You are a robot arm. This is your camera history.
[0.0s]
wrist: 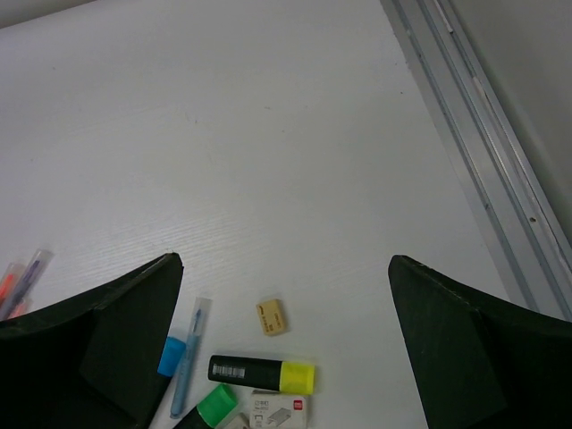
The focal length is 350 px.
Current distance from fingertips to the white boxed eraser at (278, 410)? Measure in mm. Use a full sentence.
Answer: The distance from the fingertips to the white boxed eraser at (278, 410) is 243 mm.
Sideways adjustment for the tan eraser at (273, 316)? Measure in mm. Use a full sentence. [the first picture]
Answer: I need to move sideways to line up with the tan eraser at (273, 316), and the move is 10 mm left.
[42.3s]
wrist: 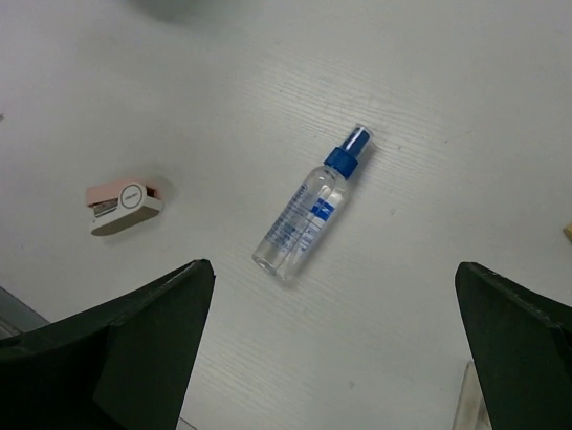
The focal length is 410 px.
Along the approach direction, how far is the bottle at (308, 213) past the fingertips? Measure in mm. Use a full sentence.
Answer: Along the gripper's pointing direction, the bottle at (308, 213) lies ahead of the fingertips by 121 mm.
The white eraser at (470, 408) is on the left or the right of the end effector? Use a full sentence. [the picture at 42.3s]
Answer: Relative to the end effector, the white eraser at (470, 408) falls on the right.
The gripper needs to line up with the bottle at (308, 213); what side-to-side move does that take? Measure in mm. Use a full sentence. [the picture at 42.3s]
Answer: Taken left-right from the claw, the bottle at (308, 213) is located 18 mm left.
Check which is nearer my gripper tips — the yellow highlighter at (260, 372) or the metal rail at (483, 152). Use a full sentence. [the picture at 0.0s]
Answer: Of the yellow highlighter at (260, 372) and the metal rail at (483, 152), the manipulator's fingertips sit nearer to the yellow highlighter.
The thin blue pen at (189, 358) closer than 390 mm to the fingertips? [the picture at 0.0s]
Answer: Yes.
